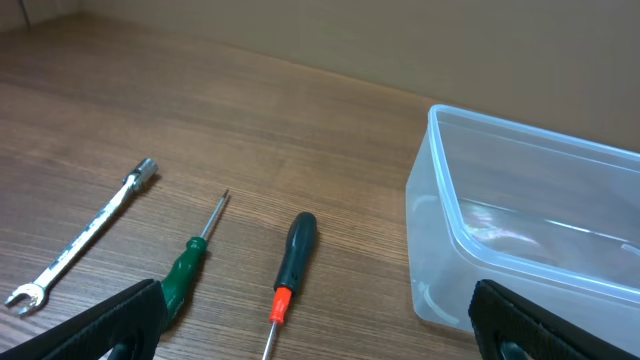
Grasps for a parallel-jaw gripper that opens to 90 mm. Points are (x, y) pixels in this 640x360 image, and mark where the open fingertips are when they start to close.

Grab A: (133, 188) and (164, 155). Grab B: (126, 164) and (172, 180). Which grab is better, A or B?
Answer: B

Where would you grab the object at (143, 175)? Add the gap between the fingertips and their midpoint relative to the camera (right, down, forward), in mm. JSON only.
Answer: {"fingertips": [[104, 178], [157, 200]], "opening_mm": 56, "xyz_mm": [-168, 7, 284]}

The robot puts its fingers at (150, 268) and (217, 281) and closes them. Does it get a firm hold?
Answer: Yes

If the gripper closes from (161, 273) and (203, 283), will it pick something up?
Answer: Yes

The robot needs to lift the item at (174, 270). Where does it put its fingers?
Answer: [[157, 270], [210, 279]]

